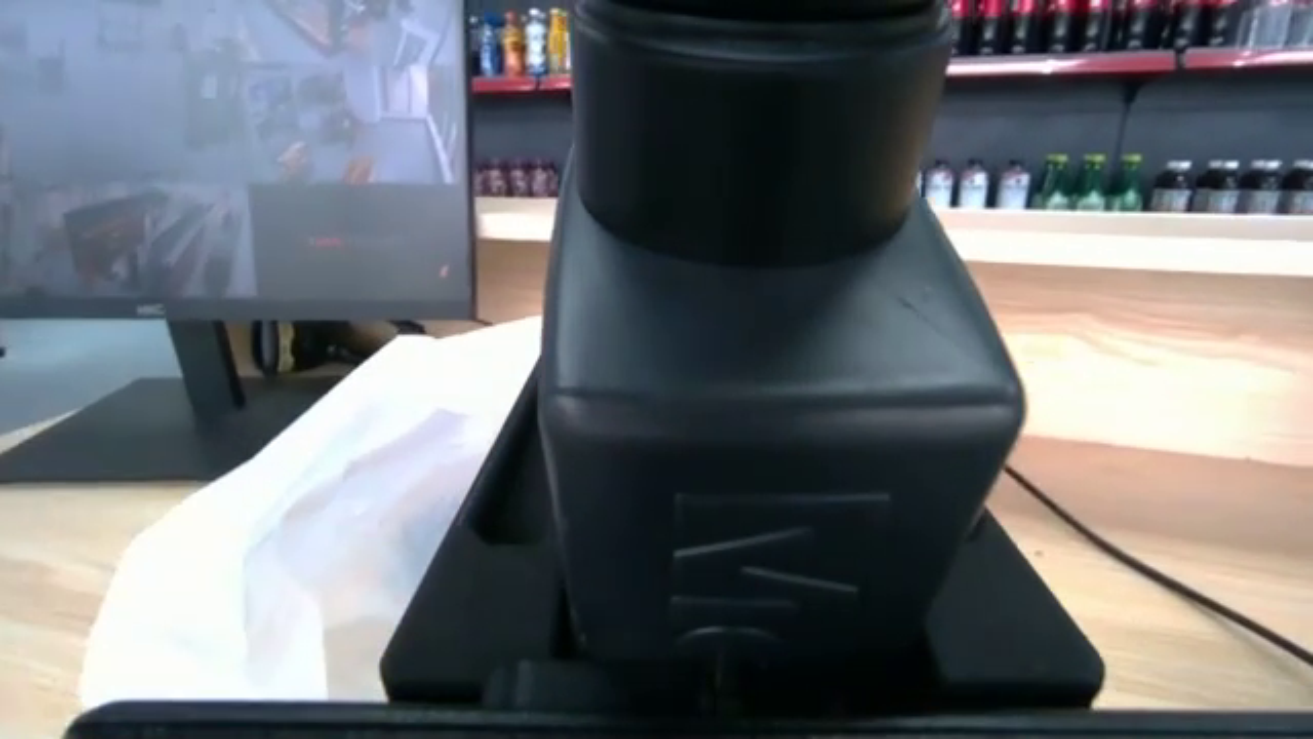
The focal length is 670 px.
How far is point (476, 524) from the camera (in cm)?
8.0
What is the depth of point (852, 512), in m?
0.056
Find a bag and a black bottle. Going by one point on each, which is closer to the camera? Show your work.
Bag: at (261, 588), depth ≈ 23.6 cm
Black bottle: at (776, 366), depth ≈ 5.2 cm
Comparison: 5.2 < 23.6
Closer: black bottle
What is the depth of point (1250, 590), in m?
0.358
